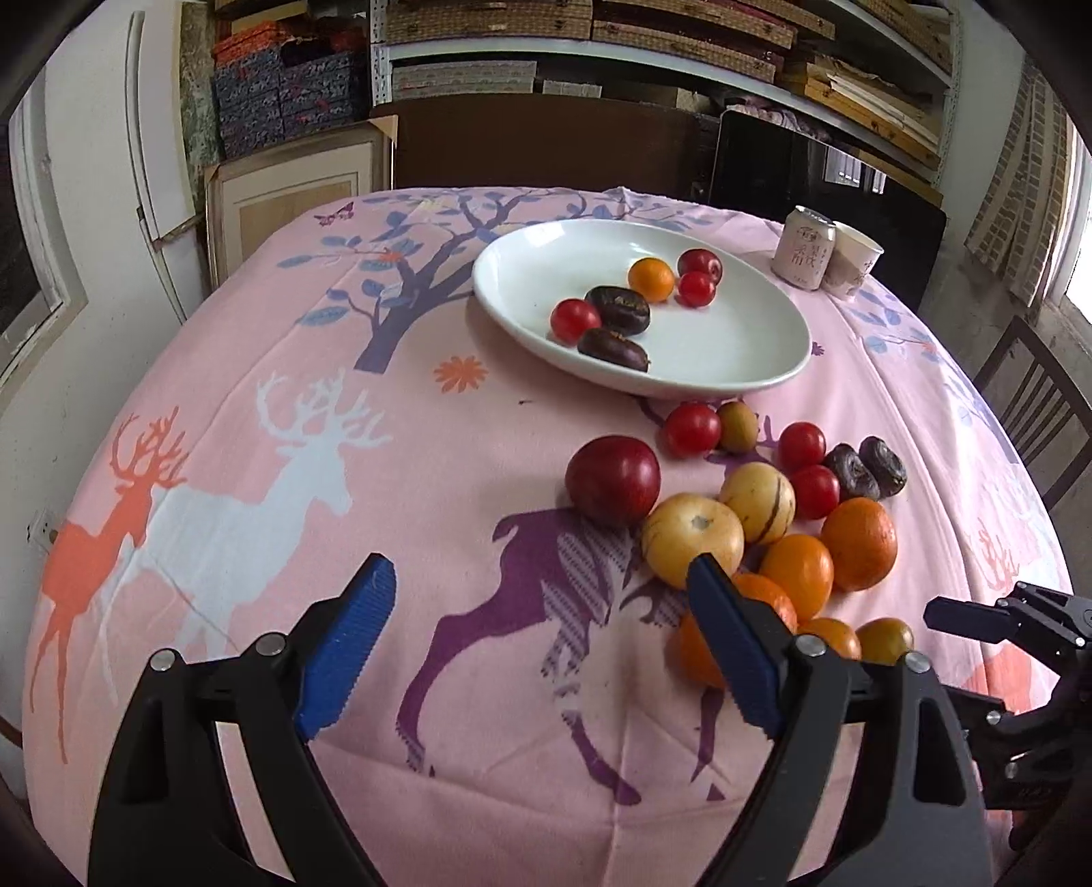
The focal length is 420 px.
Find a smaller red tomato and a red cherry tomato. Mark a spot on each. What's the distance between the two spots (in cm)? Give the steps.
Smaller red tomato: at (802, 445), depth ≈ 20.1 cm
Red cherry tomato: at (691, 429), depth ≈ 20.2 cm
Offset in the image plane ≈ 7.0 cm
Depth offset = 20.2 - 20.1 = 0.1 cm
Distance = sqrt(offset in the image plane^2 + depth offset^2) = sqrt(7.0^2 + 0.1^2) = 7.0 cm
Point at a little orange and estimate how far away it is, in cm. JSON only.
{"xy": [650, 275], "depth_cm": 29.0}
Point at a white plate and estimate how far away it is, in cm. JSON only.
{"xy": [752, 340], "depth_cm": 29.0}
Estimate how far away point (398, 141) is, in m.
0.859
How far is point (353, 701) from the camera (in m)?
0.129
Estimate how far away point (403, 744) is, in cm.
12.1
